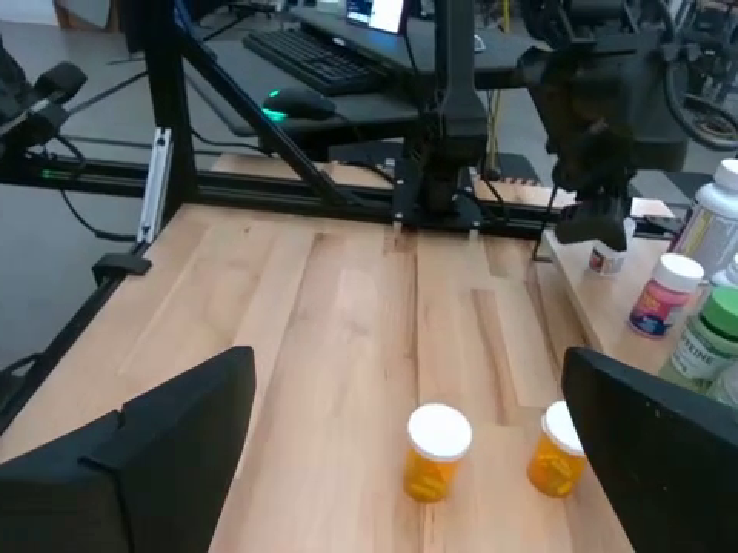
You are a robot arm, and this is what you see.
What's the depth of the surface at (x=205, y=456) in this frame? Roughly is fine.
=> 8 centimetres
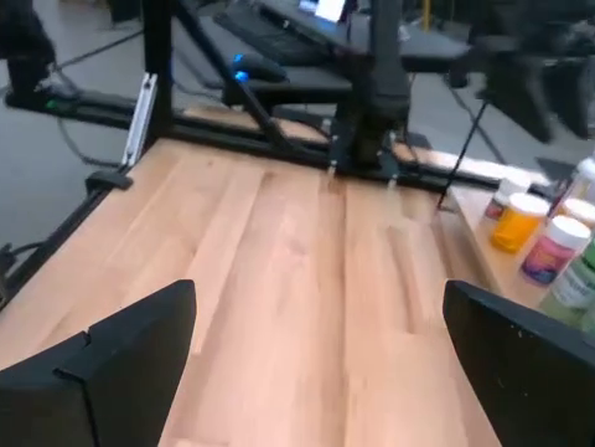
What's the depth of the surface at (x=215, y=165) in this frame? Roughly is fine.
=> 66 centimetres
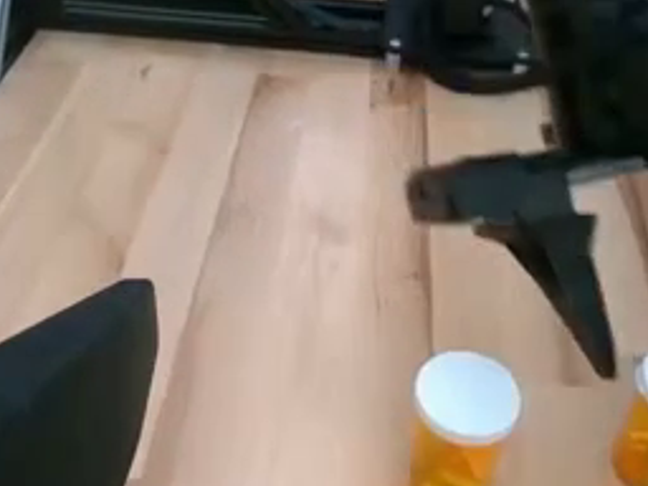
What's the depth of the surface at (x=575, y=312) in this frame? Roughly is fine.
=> 33 centimetres
